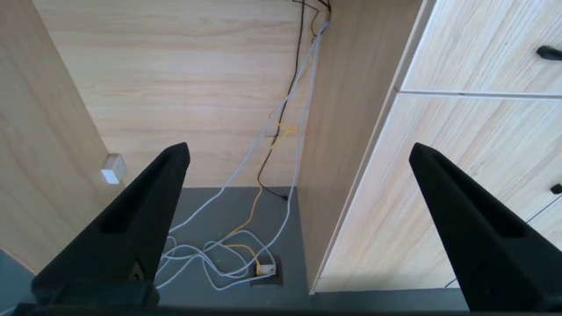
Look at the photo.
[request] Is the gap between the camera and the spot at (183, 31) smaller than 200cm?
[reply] Yes
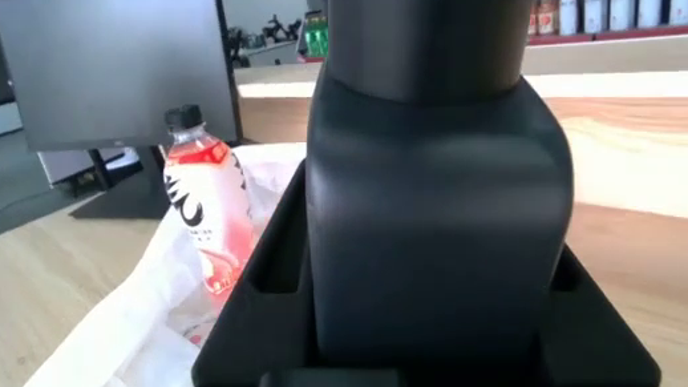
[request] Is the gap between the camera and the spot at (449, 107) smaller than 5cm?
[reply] No
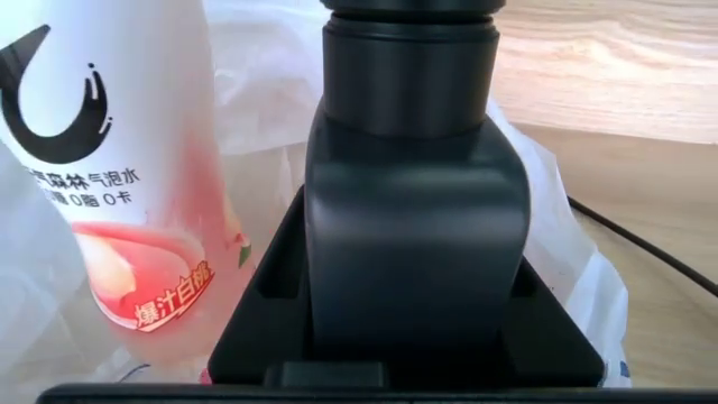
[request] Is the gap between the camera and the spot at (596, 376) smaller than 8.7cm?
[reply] Yes
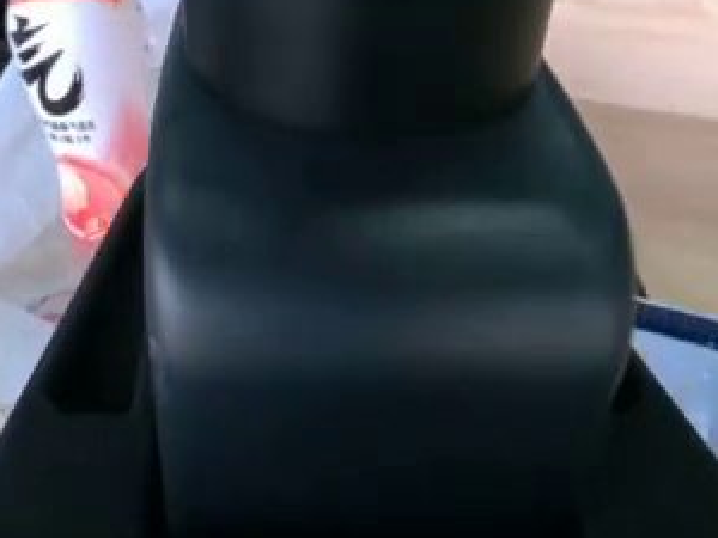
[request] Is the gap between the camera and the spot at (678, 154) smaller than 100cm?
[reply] Yes
